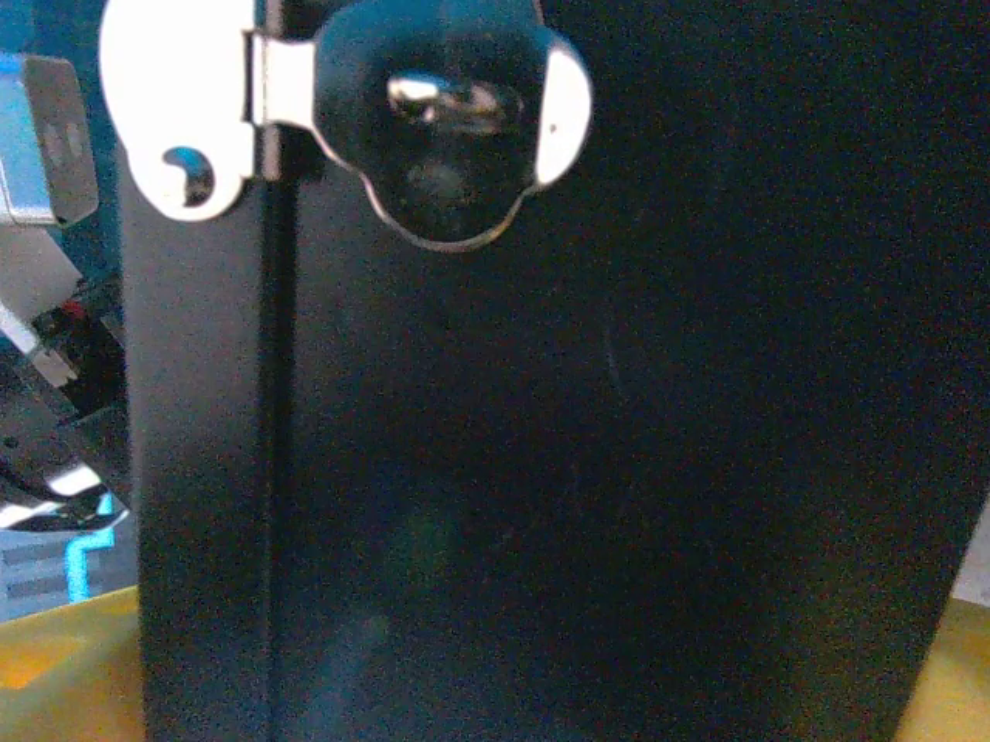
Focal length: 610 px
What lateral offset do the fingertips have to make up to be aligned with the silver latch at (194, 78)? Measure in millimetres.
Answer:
Just about 27 millimetres to the left.
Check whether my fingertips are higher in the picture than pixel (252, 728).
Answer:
Yes.
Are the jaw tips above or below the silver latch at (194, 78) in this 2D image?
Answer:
The jaw tips appear below the silver latch at (194, 78) in the 2D image.
